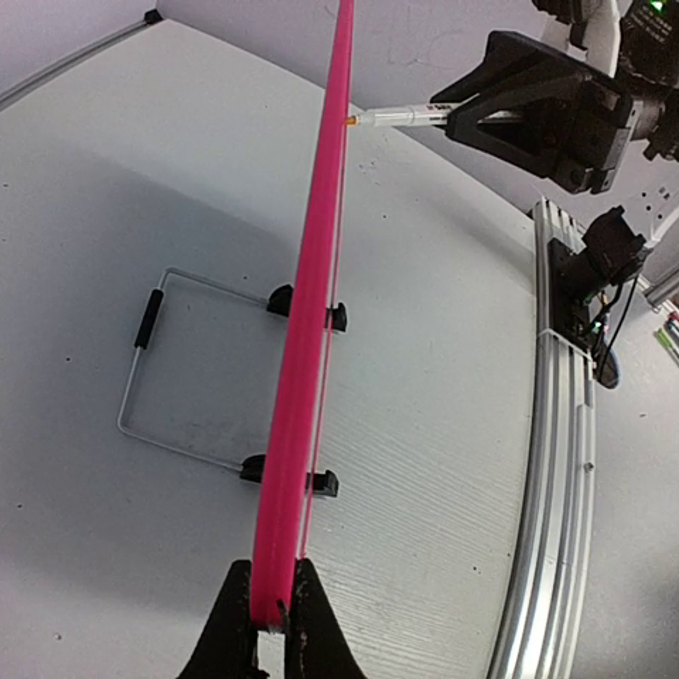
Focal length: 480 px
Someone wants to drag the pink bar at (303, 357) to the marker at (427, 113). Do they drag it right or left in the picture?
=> right
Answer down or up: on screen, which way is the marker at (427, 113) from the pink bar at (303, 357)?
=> up
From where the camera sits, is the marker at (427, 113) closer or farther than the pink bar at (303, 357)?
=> farther
